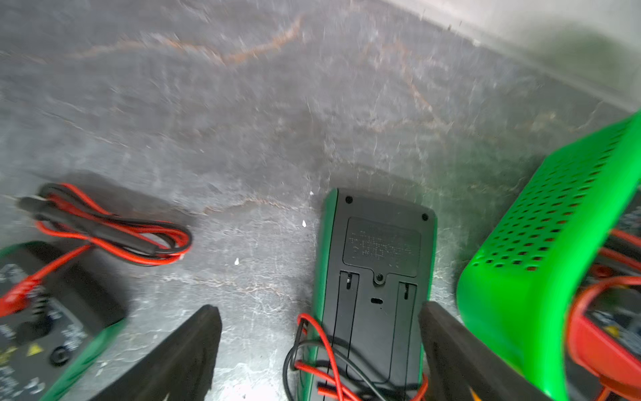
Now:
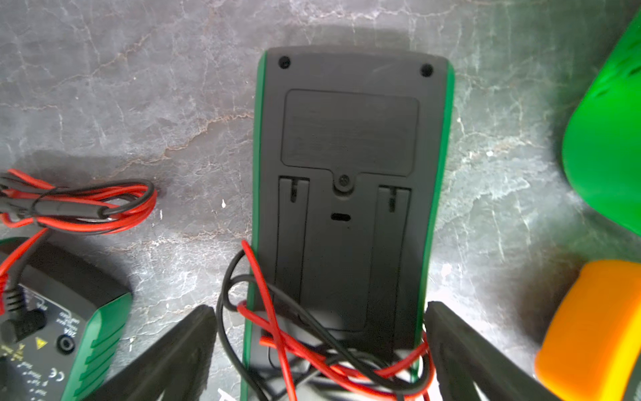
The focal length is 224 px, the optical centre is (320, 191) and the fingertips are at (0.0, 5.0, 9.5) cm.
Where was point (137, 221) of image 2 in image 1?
[170, 261]
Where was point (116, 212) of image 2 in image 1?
[163, 253]
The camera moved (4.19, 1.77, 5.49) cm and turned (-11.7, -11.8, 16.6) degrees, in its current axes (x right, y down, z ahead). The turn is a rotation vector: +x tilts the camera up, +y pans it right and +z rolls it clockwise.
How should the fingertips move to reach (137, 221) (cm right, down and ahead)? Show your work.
Same point in image 1: (170, 261)
Lens distortion: small
Corrected for the turn = (170, 261) rotated by (11.7, 11.8, -16.6) degrees = (250, 237)
Parallax in x = 250 - 137 = 113 px
Pixels from centre = 250 - 320 = -70 px
Depth = (focal length * move right - pixels from centre * move ahead) / parallax = (224 * 4.19 - (-70) * 5.49) / 113 = (938.56 - (-384.3)) / 113 = 1322.86 / 113 = 11.7 cm
Right of the camera = (x - centre x) * depth / focal length = (137 - 320) * 11.7 / 224 = -9.6 cm
Down from the camera = (y - centre y) * depth / focal length = (221 - 191) * 11.7 / 224 = 1.6 cm
From the fingertips = (right, down, depth) - fingertips = (-9.6, 1.6, 11.7) - (0.0, 5.0, 9.5) = (-9.6, -3.4, 2.2) cm
If I closed now, would that point be between the fingertips? no
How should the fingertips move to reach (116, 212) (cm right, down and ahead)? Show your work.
Same point in image 1: (163, 253)
Lens distortion: small
Corrected for the turn = (163, 253) rotated by (11.7, 11.8, -16.6) degrees = (243, 232)
Parallax in x = 243 - 116 = 127 px
Pixels from centre = 243 - 320 = -77 px
Depth = (focal length * move right - pixels from centre * move ahead) / parallax = (224 * 4.19 - (-77) * 5.49) / 127 = (938.56 - (-422.73)) / 127 = 1361.29 / 127 = 10.7 cm
Right of the camera = (x - centre x) * depth / focal length = (116 - 320) * 10.7 / 224 = -9.7 cm
Down from the camera = (y - centre y) * depth / focal length = (212 - 191) * 10.7 / 224 = 1.0 cm
From the fingertips = (right, down, depth) - fingertips = (-9.7, 1.0, 10.7) - (0.0, 5.0, 9.5) = (-9.7, -4.0, 1.2) cm
If I closed now, would that point be between the fingertips? no
